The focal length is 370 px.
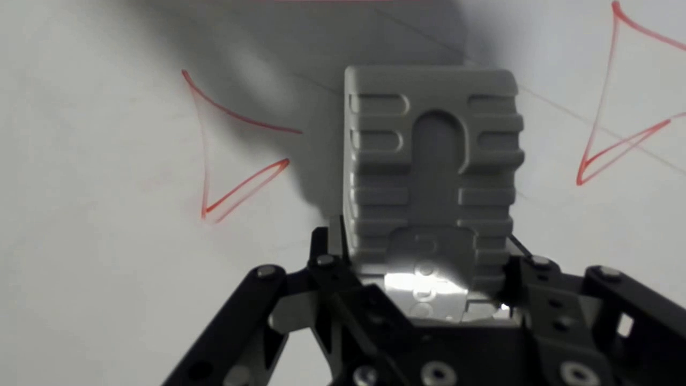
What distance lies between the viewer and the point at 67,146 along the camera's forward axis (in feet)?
0.556

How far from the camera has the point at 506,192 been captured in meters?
0.123

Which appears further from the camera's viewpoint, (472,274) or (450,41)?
(450,41)

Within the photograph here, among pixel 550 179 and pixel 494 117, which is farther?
pixel 550 179

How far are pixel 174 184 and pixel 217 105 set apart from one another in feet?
0.143

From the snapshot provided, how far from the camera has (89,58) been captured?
15.8 cm

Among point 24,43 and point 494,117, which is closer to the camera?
point 494,117

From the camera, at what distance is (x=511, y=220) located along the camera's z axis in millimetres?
125

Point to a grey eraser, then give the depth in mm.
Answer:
(431, 183), 123 mm

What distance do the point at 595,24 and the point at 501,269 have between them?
0.115 m

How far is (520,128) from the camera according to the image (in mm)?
119

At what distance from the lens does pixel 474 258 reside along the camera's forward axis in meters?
0.127

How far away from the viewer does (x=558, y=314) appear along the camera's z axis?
0.089 metres

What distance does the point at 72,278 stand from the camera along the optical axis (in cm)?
19.1

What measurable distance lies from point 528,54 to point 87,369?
0.283m

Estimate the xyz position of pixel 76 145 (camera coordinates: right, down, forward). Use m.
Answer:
(-0.120, -0.022, 0.169)

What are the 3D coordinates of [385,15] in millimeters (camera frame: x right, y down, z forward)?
(20, -74, 154)

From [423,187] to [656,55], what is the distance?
0.428ft
